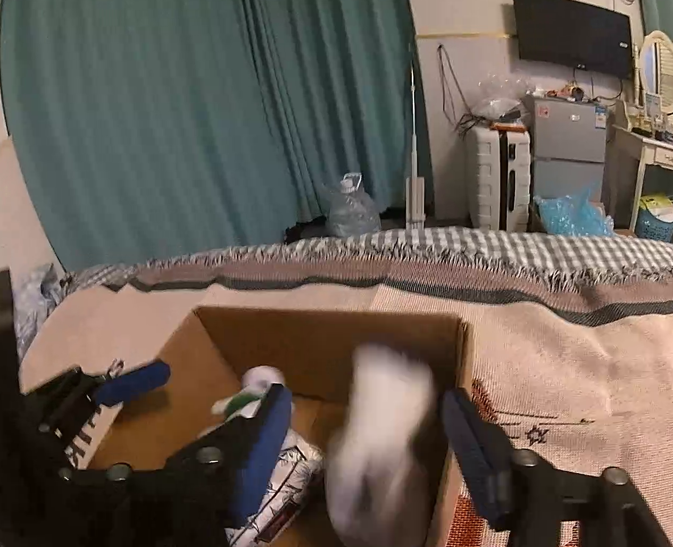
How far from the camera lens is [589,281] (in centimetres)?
29.4

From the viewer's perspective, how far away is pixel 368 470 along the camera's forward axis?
14.9 cm

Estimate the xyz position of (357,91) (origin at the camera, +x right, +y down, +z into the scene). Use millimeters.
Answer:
(101, -1087, 1741)

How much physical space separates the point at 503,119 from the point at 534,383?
146.6cm

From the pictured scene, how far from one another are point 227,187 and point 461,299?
1.453 m

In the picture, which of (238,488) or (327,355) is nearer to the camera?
(238,488)

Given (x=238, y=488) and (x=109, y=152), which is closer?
(x=238, y=488)

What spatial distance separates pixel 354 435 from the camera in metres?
0.165

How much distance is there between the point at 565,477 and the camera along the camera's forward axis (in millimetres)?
59

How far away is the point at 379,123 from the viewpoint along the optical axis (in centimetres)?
186.4

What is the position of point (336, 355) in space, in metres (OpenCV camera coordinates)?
(0.000, 0.059, 0.233)

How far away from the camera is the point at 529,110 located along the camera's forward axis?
120.7 cm

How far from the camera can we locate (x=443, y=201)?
1.943 metres

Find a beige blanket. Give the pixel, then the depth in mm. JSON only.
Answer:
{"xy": [608, 386], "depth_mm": 194}

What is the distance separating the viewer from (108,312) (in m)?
0.494

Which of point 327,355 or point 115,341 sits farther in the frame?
point 115,341

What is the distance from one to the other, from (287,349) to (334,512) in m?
0.132

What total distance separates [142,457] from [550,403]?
327 mm
